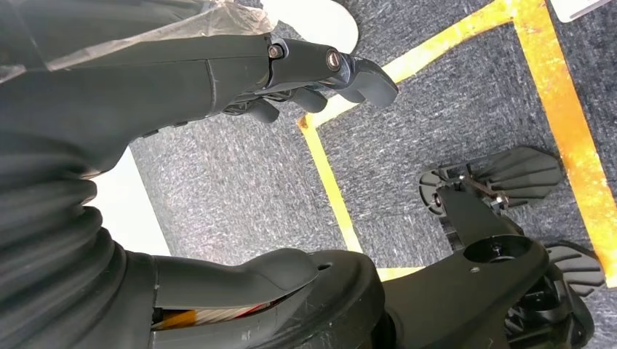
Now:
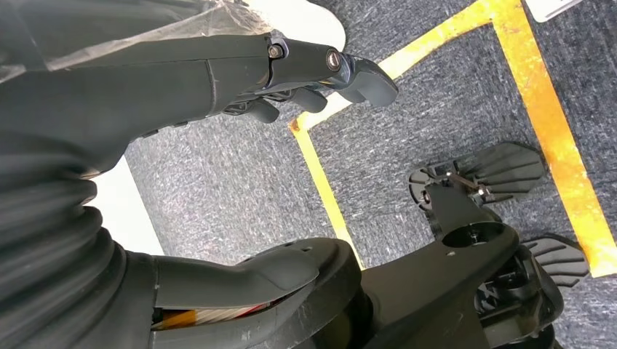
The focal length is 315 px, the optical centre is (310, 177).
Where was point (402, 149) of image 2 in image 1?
[413, 150]
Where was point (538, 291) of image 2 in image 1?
[568, 314]
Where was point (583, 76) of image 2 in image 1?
[607, 80]
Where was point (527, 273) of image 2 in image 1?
[558, 294]
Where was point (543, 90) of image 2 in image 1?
[565, 93]
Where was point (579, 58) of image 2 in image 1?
[604, 61]
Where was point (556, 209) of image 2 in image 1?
[573, 216]
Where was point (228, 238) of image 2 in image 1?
[233, 234]
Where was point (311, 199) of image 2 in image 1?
[317, 197]
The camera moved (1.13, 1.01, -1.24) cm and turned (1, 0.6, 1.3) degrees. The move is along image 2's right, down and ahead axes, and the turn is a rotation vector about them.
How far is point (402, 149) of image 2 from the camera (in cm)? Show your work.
Same point in image 1: (413, 150)
Lens distortion: small
Corrected for the turn = (413, 150) rotated by (-1, -0.6, -1.3) degrees = (409, 153)
Shift in x = 409 - 402 = 7 px, too small to triangulate
Depth ~ 69.2 cm
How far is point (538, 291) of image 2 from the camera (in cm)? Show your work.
Same point in image 1: (568, 314)
Lens distortion: small
Corrected for the turn = (568, 314) rotated by (-1, -0.6, -1.3) degrees = (568, 314)
Shift in x = 568 - 538 = 30 px
Pixels from centre = 568 - 310 = 258 px
Depth = (focal length * move right - pixels from centre * move ahead) / shift = (315 * 1.13 - 258 * (-1.24)) / 30 = (355.95 - (-319.92)) / 30 = 675.87 / 30 = 22.5 cm
